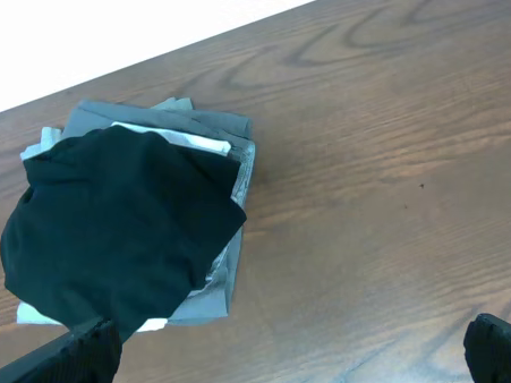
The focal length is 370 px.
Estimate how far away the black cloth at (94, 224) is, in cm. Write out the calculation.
Physical span ≈ 17.5 cm
Edges: (20, 202), (212, 260)
Span in pixels = √((212 − 20)² + (260 − 202)²) = 201 px
Depth = focal length × physical span / span in pixels = 370 × 17.5 / 201 = 32.2 cm
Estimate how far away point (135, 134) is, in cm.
36.9
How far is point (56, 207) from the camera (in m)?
0.318
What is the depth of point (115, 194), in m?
0.329
